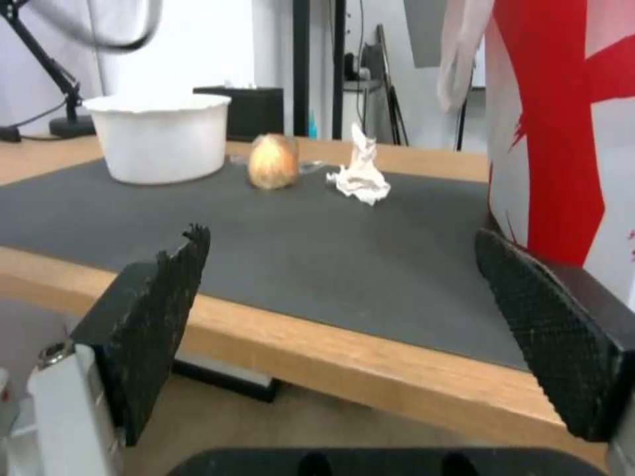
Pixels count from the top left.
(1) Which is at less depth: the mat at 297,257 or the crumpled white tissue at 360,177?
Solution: mat
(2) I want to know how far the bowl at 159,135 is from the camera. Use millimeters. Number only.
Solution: 487
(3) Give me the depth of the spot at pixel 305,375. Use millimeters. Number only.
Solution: 243
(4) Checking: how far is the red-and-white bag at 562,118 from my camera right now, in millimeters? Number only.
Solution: 200
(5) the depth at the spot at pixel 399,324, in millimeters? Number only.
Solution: 266
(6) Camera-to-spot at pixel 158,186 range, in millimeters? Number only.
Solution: 508
